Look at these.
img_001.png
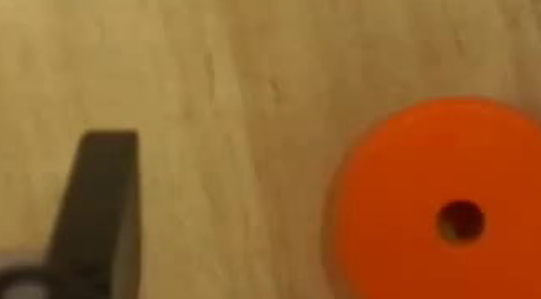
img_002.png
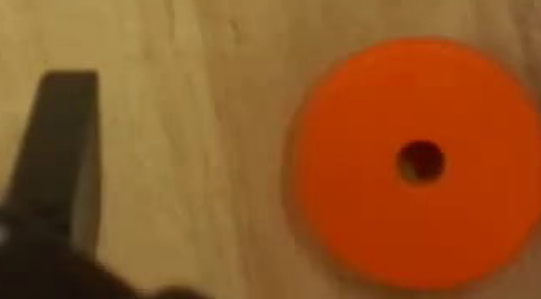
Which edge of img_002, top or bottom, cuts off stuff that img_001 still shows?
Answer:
top
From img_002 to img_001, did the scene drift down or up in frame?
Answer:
down
